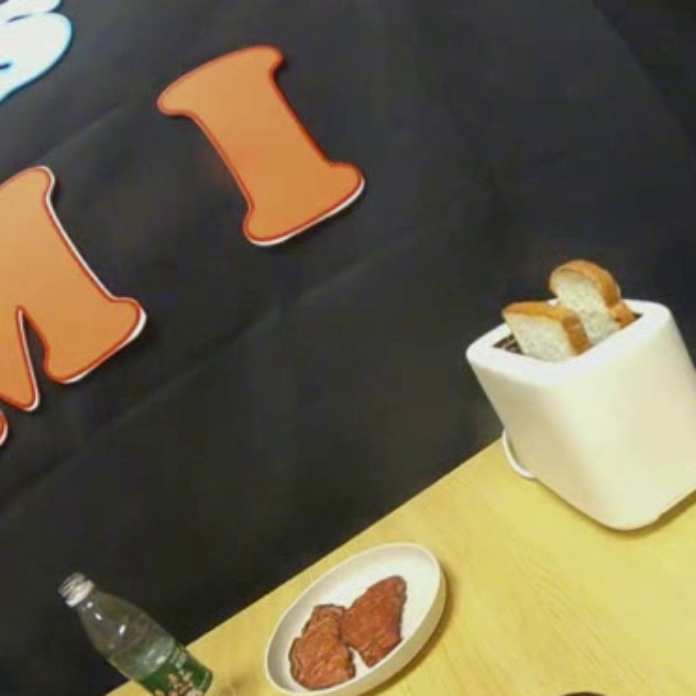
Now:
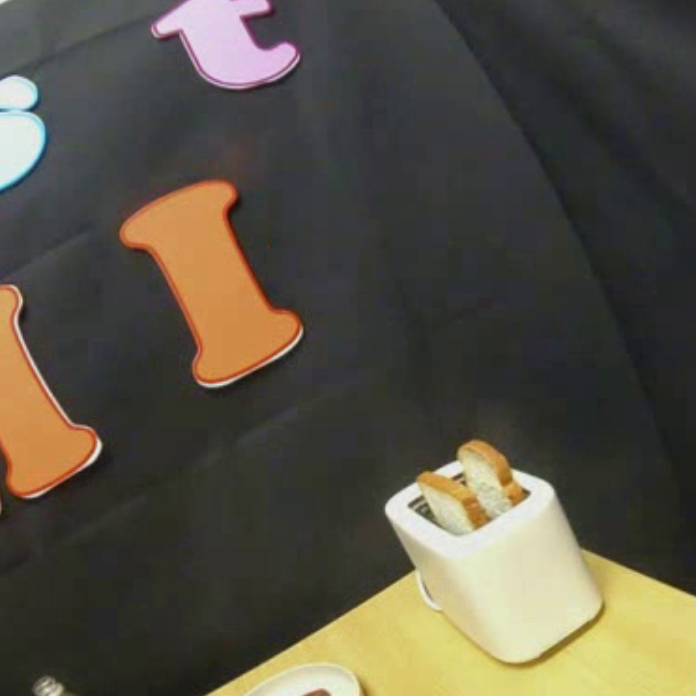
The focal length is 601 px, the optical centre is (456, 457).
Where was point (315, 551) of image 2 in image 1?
[386, 420]
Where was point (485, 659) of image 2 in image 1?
[590, 528]
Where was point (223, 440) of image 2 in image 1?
[280, 301]
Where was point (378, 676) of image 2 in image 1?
[462, 557]
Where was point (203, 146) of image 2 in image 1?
[241, 19]
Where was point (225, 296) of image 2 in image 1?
[276, 153]
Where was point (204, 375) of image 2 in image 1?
[257, 233]
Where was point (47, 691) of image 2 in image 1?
[75, 590]
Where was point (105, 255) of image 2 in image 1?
[142, 125]
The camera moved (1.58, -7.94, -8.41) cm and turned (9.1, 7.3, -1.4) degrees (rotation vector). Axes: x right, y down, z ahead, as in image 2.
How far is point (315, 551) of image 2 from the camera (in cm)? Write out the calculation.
Same point in image 1: (386, 420)
Lens distortion: too large to triangulate
Depth ≈ 83.1 cm
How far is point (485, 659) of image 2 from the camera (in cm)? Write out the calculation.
Same point in image 1: (590, 528)
Lens distortion: too large to triangulate
Depth ≈ 56.4 cm
